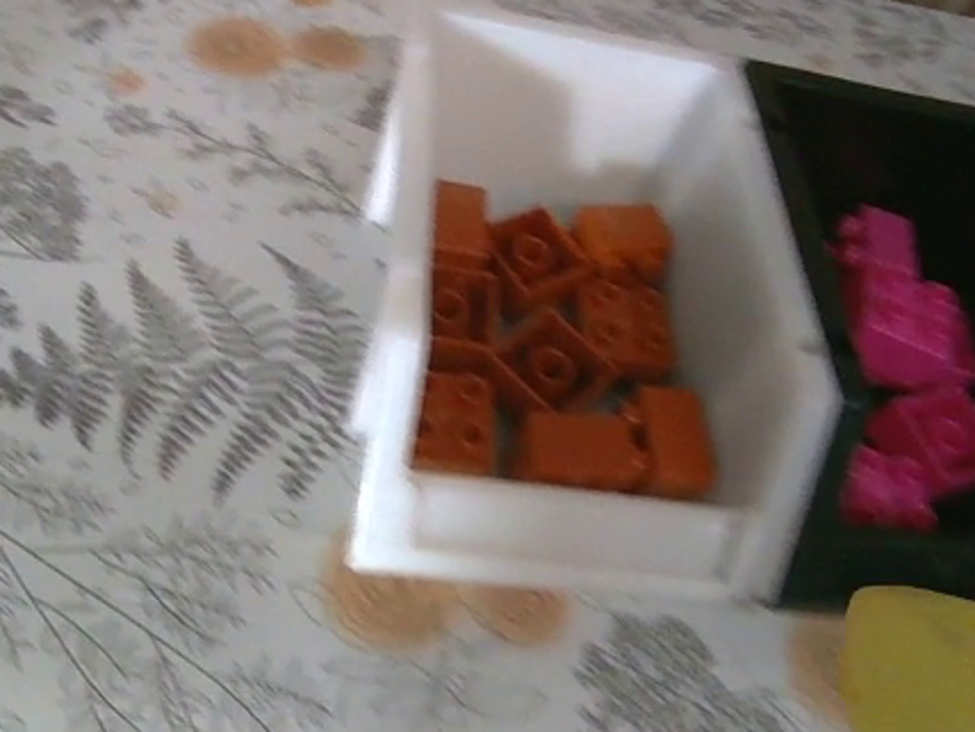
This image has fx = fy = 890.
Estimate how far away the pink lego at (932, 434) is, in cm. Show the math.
Physical size ≈ 3.6 cm
Endpoints: (905, 396), (970, 487)
Size in pixels = √((970 − 905)² + (487 − 396)²) = 112 px
Distance = focal length × physical size / size in pixels = 890 × 3.6 / 112 = 28.6 cm
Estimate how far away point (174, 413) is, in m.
0.28
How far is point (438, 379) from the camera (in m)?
0.28
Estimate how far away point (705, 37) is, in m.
0.46
